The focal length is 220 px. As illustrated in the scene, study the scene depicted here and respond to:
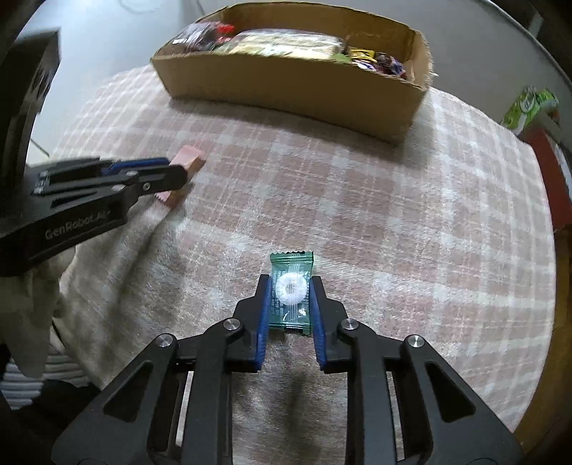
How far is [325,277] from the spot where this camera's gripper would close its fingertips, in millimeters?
23

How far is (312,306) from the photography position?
0.096m

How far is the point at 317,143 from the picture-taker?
16.4 cm

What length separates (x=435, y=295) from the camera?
119 mm

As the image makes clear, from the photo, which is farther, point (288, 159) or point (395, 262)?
point (288, 159)

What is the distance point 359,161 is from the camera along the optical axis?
157 mm

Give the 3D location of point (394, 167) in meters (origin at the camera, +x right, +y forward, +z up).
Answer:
(0.084, 0.154, 0.046)

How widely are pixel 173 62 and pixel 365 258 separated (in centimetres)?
22.9

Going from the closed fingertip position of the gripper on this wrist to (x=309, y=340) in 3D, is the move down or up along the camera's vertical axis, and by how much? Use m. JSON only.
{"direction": "down", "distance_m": 0.031}

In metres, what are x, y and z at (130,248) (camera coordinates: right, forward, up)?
(-0.125, 0.143, -0.018)

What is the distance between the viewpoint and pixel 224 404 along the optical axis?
0.042m

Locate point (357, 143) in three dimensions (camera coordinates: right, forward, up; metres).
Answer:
(0.057, 0.162, 0.066)

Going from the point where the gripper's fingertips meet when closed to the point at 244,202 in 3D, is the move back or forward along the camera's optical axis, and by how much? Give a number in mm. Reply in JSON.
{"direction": "forward", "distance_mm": 22}

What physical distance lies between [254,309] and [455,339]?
0.141 m

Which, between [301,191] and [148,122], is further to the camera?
[148,122]

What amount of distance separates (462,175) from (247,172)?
0.187m

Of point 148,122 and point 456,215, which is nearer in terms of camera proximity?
point 456,215

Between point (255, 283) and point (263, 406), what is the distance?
83mm

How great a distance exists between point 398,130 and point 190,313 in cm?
19.8

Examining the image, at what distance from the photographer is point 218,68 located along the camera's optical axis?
0.141 m

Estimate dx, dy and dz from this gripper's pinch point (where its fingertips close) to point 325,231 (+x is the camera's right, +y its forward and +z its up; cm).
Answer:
(2.4, 1.1, 3.3)

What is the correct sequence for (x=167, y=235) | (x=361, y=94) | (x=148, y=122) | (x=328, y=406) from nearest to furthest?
(x=328, y=406) < (x=361, y=94) < (x=167, y=235) < (x=148, y=122)

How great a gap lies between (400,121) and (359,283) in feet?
0.391

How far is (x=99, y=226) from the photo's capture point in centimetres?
7.1

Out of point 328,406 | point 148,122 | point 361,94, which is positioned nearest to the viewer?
point 328,406

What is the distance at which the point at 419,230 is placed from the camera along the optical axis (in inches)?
5.35

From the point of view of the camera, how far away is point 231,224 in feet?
0.479
